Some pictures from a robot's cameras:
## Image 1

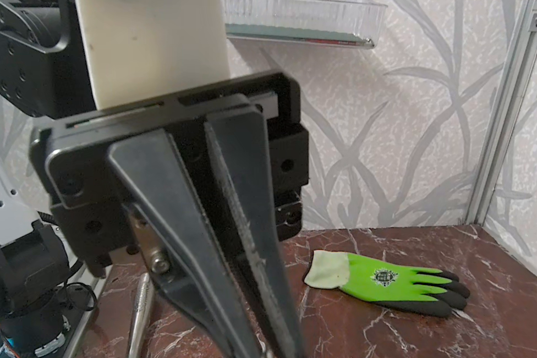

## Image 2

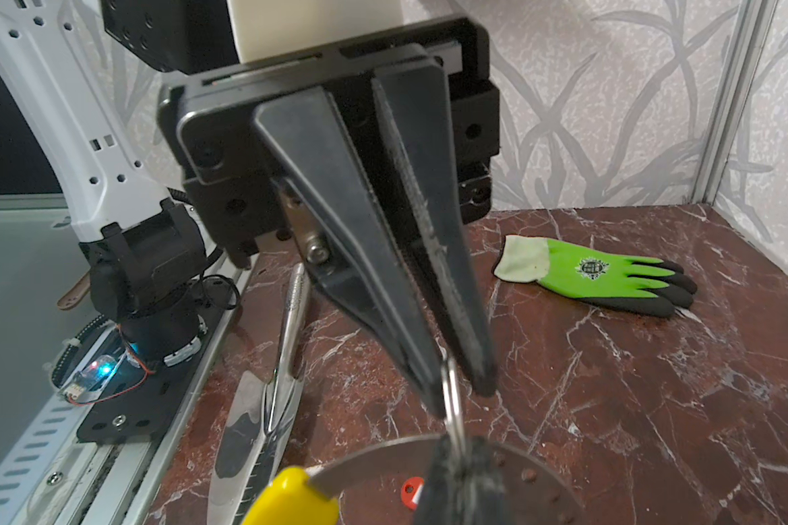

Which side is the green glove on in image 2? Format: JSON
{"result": "right"}

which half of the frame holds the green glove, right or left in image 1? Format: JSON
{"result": "right"}

